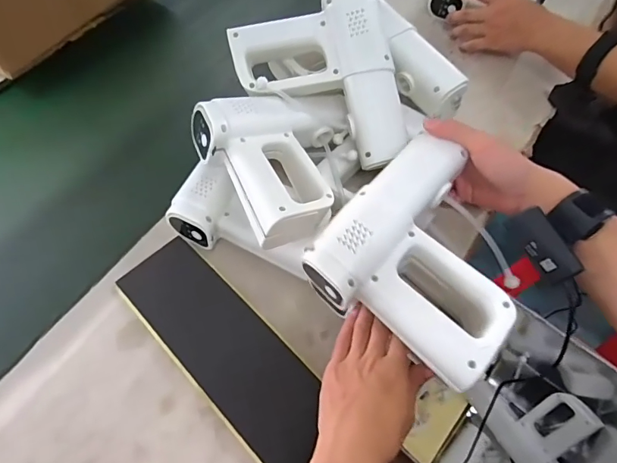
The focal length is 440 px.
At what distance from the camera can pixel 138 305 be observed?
480mm

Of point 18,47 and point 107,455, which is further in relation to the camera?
point 18,47

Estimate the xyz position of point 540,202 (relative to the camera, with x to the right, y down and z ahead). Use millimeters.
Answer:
(219, -28, 423)

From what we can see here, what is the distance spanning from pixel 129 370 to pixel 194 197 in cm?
19.6

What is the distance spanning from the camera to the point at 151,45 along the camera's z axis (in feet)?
2.447

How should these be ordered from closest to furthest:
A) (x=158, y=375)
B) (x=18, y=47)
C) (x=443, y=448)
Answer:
(x=158, y=375) → (x=18, y=47) → (x=443, y=448)

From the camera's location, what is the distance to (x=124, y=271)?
0.506m

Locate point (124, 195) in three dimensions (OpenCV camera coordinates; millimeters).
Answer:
(-289, -56, 675)

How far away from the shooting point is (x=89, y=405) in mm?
427

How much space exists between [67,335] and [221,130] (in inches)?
10.80

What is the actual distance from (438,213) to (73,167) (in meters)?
0.544

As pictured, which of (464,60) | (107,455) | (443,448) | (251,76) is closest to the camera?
(107,455)

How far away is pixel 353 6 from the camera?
49.6 centimetres

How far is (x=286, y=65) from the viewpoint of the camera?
557mm

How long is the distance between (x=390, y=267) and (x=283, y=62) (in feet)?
1.036

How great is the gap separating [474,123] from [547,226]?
0.980ft

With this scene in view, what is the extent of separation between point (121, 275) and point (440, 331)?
0.354 metres

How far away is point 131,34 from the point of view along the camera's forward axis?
2.459 feet

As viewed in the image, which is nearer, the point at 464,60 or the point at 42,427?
the point at 42,427

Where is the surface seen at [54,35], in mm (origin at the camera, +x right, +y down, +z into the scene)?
(-397, -306, 662)

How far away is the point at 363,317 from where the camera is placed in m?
0.444

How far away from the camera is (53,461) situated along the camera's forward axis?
405 millimetres

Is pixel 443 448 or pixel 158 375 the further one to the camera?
pixel 443 448
